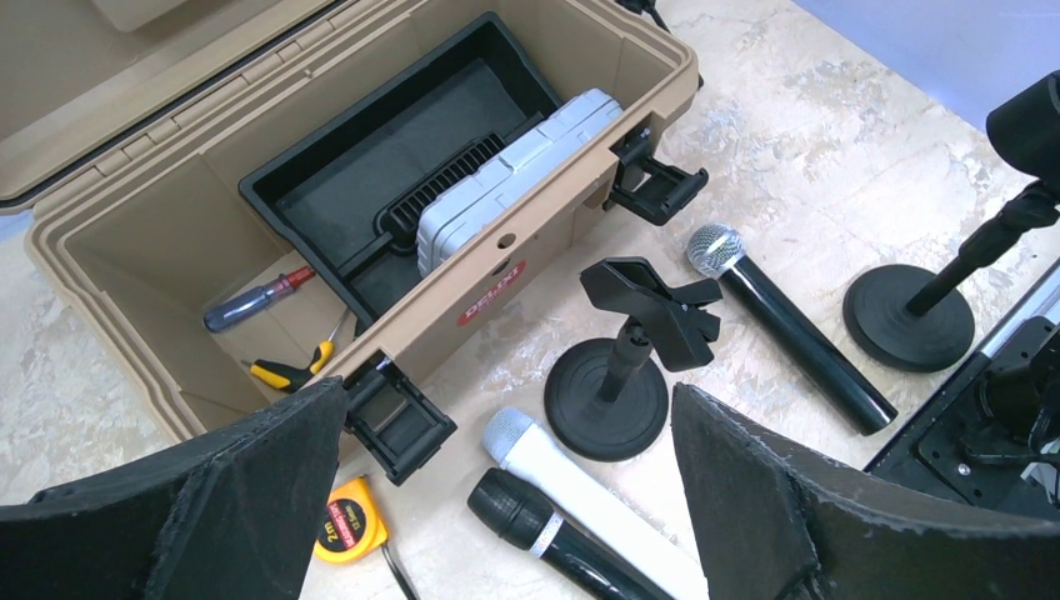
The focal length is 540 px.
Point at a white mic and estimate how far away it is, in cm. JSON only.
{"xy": [524, 450], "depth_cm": 42.4}
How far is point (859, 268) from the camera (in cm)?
53.8
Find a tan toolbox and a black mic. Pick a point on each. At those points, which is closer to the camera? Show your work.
Tan toolbox: at (138, 130), depth ≈ 37.4 cm
Black mic: at (719, 259), depth ≈ 51.1 cm
Comparison: 37.4 < 51.1
Closer: tan toolbox
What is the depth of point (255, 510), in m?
0.097
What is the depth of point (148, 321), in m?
0.366
